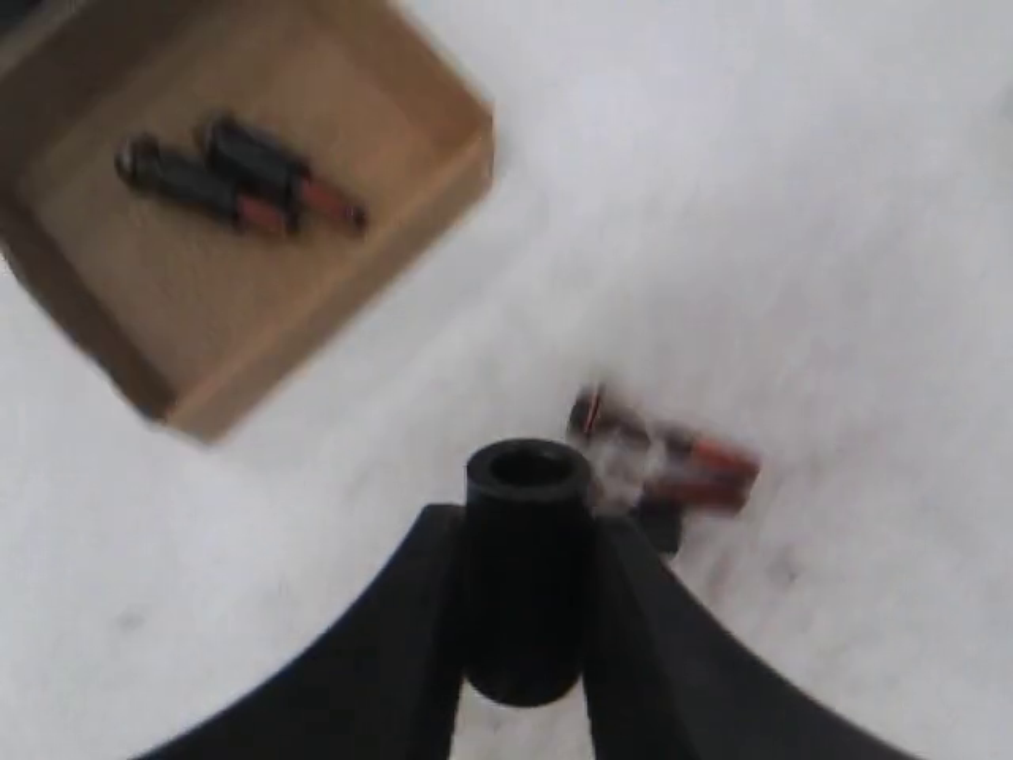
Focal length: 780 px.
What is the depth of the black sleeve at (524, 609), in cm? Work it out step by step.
Physical size: about 3.7 cm
Edges: (520, 707), (532, 439)
Size in the image = sqrt((532 - 520)^2 + (707 - 439)^2) = 268 px
Depth = focal length * physical size / size in the image = 780 * 3.7 / 268 = 10.8 cm
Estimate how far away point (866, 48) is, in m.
0.366
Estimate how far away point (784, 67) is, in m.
0.365
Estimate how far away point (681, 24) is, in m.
0.370
